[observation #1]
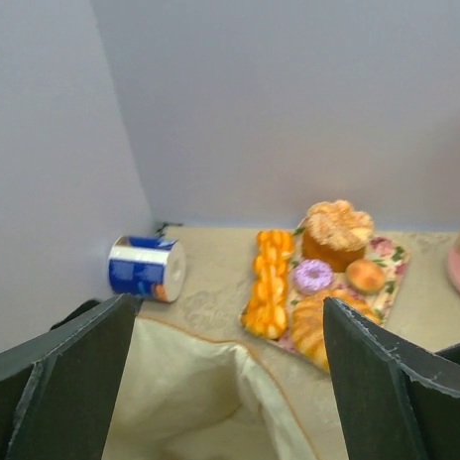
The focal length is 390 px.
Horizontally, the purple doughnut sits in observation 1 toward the right.
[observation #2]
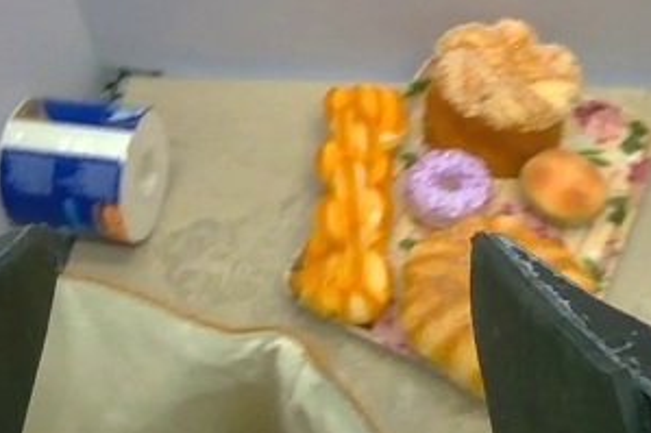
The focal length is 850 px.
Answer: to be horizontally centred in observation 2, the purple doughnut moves left.
